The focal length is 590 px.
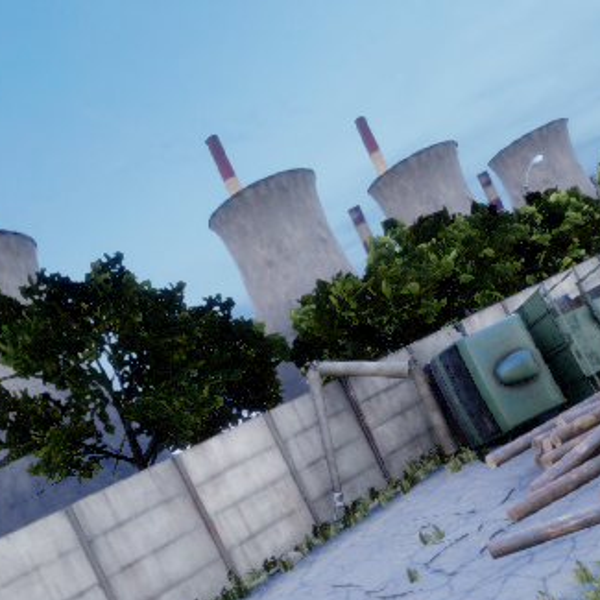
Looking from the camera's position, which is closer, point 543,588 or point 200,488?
point 543,588

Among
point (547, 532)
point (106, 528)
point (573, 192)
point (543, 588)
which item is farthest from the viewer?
point (573, 192)

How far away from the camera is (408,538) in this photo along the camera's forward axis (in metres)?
12.0

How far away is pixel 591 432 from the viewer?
11747 mm

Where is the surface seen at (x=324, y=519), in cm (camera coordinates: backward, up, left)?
(-1588, -631, -68)

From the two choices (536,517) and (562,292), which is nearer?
(536,517)

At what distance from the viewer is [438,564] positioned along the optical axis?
387 inches

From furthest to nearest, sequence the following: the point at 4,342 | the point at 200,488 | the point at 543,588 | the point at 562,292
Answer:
the point at 562,292
the point at 4,342
the point at 200,488
the point at 543,588

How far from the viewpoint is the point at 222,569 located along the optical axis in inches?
548

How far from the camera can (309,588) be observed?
11624mm

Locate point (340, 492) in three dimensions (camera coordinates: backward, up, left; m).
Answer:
(-15.92, -5.50, -1.15)

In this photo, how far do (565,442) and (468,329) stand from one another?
10.1 meters

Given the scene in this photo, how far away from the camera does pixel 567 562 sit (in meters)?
7.99

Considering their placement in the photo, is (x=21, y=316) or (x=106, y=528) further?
(x=21, y=316)

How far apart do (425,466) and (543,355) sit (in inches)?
183

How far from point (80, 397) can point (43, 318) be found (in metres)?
3.58

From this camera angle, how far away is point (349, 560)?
12.3 metres

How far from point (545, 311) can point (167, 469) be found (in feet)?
35.5

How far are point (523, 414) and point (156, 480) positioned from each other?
31.6 feet

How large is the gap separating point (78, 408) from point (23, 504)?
65974 mm

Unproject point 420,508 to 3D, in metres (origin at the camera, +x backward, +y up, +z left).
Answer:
(-13.88, -5.22, -2.97)

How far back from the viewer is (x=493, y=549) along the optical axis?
355 inches

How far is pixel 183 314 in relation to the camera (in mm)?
18001
